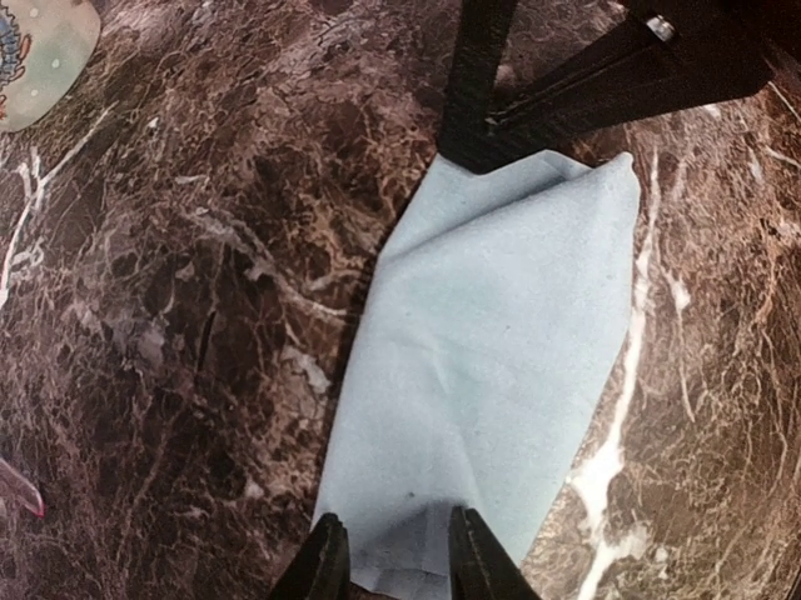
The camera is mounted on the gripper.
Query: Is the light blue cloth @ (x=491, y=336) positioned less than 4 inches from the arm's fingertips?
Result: yes
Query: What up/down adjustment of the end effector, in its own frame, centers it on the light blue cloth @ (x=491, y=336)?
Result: You'd move 37 millimetres up.
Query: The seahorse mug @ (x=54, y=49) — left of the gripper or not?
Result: yes
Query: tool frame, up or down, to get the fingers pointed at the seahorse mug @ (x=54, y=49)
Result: Move the gripper up.
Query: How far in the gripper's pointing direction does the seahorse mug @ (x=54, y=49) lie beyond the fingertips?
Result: The seahorse mug @ (x=54, y=49) is 83 millimetres ahead.
